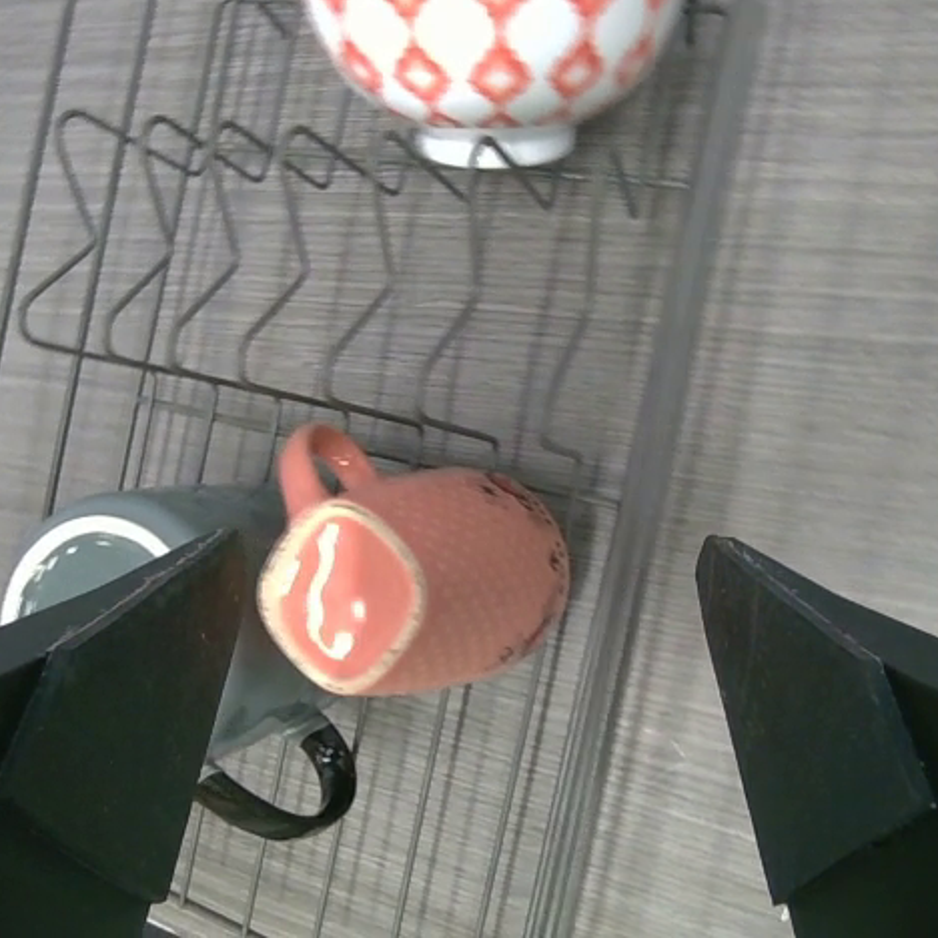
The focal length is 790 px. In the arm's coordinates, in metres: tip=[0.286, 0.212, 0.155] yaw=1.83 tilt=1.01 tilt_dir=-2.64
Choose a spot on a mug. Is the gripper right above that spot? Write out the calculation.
Mug: at (413, 582)
Spot straight below the gripper: (614, 542)
Error right in the picture: about -0.025 m
Error up in the picture: about -0.009 m
Picture right, in the arm's axes = (cos(yaw), sin(yaw)) = (cos(1.83), sin(1.83)) = (-0.256, 0.967)
Picture up, in the arm's axes = (-sin(yaw), cos(yaw)) = (-0.967, -0.256)
Move = error right * picture right + error up * picture up = -0.025 * (-0.256, 0.967) + (-0.009) * (-0.967, -0.256) = (0.015, -0.022) m
Target = tip + move = (0.286, 0.212) + (0.015, -0.022) = (0.301, 0.190) m
Distance to move = sqrt(0.015^2 + (-0.022)^2) = 0.027 m
Lined up (within 0.02 m)? 0.027 >= 0.02, so no
